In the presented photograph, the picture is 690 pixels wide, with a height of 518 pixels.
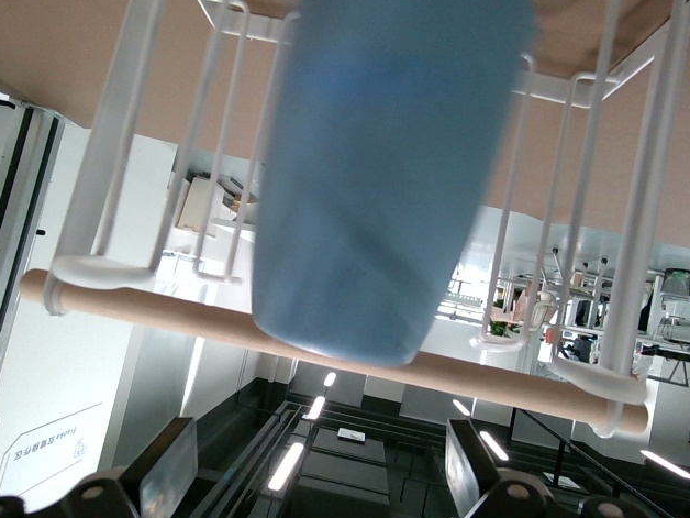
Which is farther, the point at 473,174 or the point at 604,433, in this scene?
the point at 604,433

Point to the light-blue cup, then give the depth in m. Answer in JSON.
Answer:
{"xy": [381, 184], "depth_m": 0.109}

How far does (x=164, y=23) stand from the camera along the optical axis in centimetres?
26.9

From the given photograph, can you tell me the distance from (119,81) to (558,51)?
20.5 cm

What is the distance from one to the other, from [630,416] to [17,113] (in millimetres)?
701

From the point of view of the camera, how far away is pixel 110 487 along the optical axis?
0.344ft

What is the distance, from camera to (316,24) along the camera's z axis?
113 mm

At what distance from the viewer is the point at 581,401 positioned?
160 millimetres

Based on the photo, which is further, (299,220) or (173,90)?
(173,90)

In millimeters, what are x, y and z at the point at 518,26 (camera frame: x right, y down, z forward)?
(44, -59, 108)

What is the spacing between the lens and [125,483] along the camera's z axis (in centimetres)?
11.2

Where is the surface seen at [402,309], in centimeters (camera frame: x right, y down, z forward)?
(1.6, 1.4, 11.9)

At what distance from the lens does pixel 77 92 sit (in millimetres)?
441

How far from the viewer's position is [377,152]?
10.8cm

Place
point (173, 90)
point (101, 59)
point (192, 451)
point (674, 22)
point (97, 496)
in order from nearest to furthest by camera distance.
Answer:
point (97, 496)
point (192, 451)
point (674, 22)
point (101, 59)
point (173, 90)

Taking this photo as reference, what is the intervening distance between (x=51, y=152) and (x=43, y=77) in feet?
0.695

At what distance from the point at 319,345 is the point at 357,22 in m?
0.087

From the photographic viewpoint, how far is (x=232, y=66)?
309 mm

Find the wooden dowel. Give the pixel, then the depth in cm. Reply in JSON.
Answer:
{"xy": [140, 309], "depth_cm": 16.5}

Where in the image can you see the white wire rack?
(645,216)
